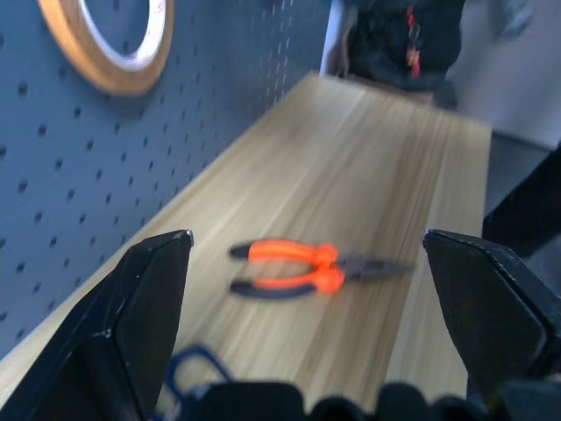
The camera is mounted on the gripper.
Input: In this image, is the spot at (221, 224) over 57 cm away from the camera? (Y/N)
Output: N
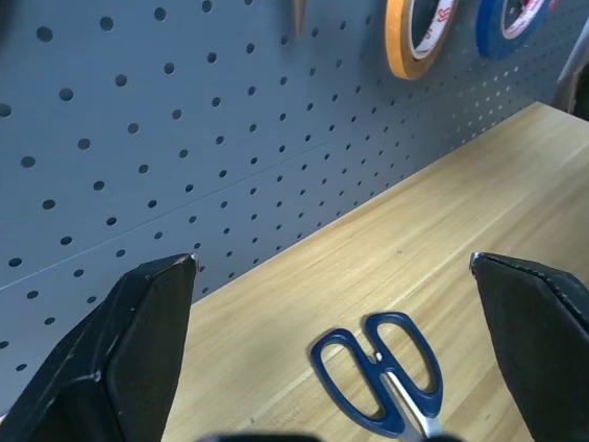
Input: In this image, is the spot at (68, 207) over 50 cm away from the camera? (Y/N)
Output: N
